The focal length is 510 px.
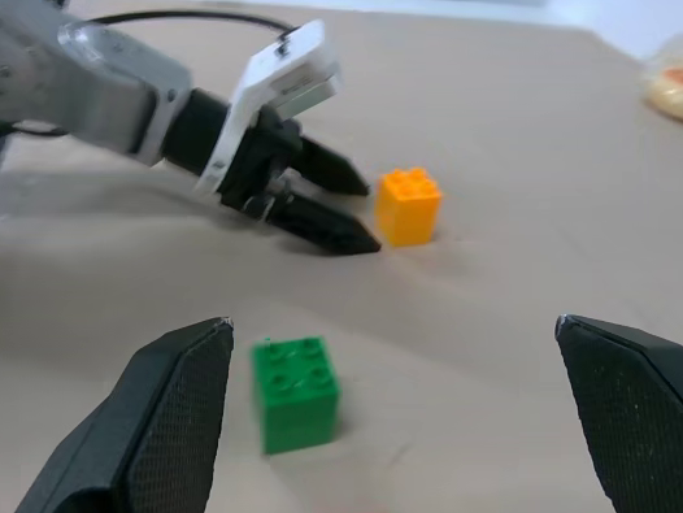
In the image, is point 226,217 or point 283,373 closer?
point 283,373

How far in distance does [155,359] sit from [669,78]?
69.3cm

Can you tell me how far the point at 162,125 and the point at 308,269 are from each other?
0.116 m

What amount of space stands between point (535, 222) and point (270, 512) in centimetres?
28.0

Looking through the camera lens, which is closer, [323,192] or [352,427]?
[352,427]

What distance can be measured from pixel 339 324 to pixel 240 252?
0.263 feet

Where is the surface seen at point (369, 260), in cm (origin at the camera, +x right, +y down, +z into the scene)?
(1.8, 0.3, 32.4)

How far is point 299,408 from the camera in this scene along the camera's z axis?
207 mm

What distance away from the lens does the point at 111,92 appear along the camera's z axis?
0.891ft

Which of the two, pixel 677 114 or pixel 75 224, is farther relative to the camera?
pixel 677 114

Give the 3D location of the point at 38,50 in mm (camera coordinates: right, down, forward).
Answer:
(-146, -100, 250)

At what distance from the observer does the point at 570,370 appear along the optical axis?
0.317ft

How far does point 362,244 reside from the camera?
1.064 ft

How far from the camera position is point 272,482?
20.8cm

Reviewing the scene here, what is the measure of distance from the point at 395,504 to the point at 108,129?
0.241m

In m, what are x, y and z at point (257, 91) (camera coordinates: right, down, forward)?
(-0.045, -0.090, 0.283)

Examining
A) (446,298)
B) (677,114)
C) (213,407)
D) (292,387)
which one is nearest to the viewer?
(213,407)

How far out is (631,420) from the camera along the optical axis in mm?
76

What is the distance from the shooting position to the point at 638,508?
0.074 m

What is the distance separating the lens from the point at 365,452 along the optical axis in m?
0.223

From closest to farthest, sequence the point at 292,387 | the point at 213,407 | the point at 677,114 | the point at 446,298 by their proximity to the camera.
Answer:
the point at 213,407 < the point at 292,387 < the point at 446,298 < the point at 677,114

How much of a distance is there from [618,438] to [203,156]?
269 millimetres

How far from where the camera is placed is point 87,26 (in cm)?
27.3
